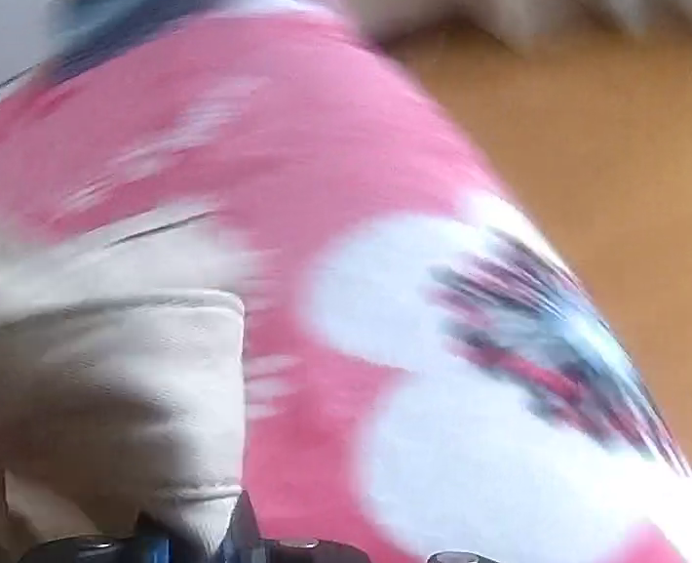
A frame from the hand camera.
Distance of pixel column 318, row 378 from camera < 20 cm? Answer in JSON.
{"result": false}

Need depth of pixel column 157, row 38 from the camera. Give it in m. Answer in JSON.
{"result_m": 0.760}

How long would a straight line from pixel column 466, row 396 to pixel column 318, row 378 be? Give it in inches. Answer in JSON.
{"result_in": 2.5}

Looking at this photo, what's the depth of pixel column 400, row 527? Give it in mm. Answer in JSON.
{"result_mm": 237}

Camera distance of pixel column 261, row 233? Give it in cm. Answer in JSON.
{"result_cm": 38.7}

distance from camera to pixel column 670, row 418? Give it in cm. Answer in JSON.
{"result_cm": 79.0}

